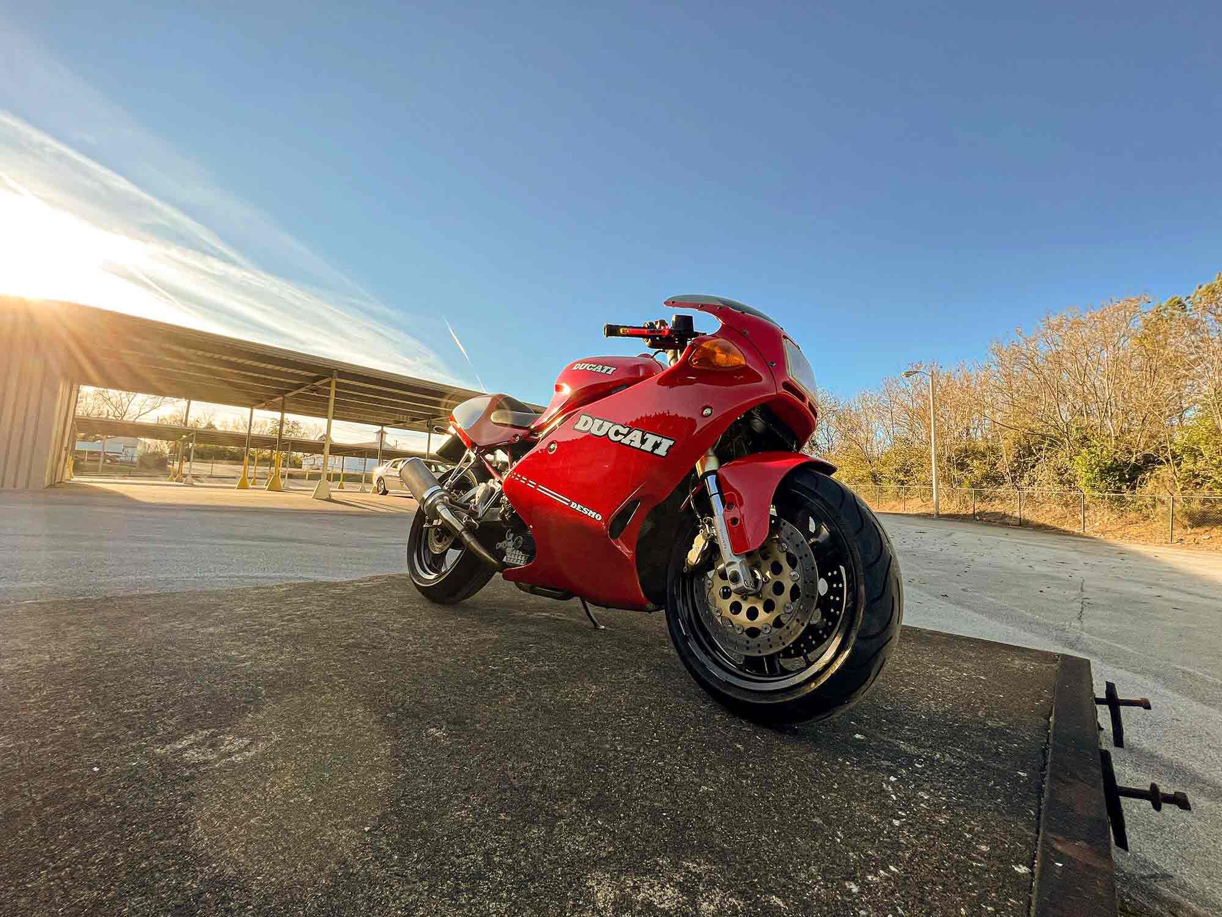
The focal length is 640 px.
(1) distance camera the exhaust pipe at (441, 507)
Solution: About 2.33 meters.
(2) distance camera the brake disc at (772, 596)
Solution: About 1.49 meters.
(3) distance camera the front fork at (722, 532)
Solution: About 1.55 meters.
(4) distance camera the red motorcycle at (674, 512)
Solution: About 1.82 meters.
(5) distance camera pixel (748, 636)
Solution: About 1.51 meters.
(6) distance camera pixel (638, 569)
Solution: About 1.79 meters.
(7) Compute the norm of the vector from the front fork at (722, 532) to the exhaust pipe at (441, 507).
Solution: About 1.18 meters.
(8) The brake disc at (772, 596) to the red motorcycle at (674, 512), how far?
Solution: About 0.42 meters.
